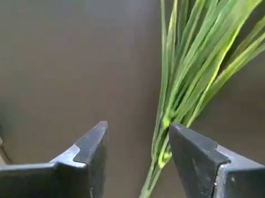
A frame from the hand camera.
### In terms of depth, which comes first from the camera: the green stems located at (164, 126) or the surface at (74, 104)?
the green stems located at (164, 126)

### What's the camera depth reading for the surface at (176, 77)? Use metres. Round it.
0.10 m

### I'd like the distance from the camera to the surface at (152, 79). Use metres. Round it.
0.13 m

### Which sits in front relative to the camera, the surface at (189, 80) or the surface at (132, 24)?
the surface at (189, 80)

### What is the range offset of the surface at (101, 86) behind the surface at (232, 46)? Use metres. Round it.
0.05 m

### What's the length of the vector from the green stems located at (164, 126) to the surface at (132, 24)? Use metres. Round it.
0.07 m

